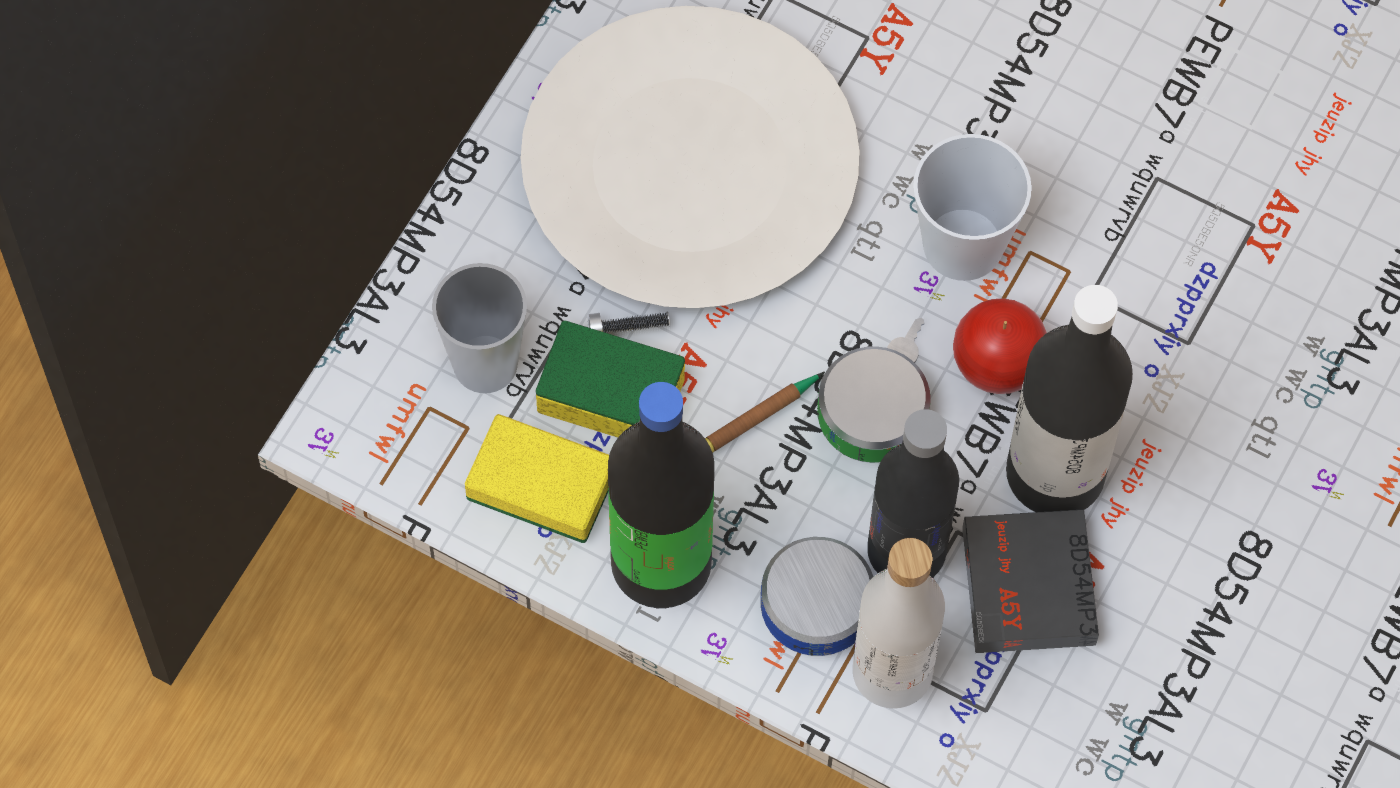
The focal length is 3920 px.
Depth estimate for the bottle at (1070, 409), please. Use centimeters.
279 centimetres

From the camera, how far is the spot at (881, 426), in centimeters?
296 centimetres

Tell me how far into the scene the can at (870, 401) sits, measured from the camera. Use centimeters.
297 centimetres

What is the direct line distance between the can at (870, 401) and the sponge at (601, 378), in centimeters?
20 centimetres

In this picture, how far from the camera is the plate at (690, 156), in centimeters?
308 centimetres

how far apart the bottle at (1070, 409) and the plate at (690, 156)
Use centimeters.
44 centimetres

